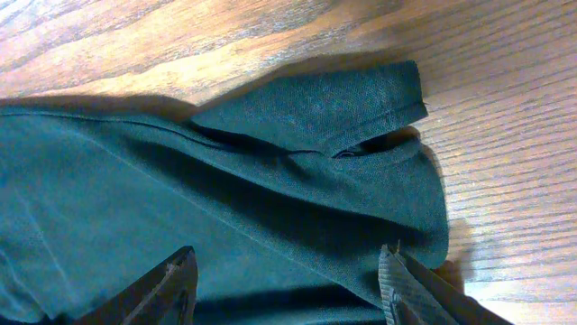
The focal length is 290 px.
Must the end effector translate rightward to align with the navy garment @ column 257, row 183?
No.

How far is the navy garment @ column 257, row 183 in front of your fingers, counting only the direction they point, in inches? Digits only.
3.1

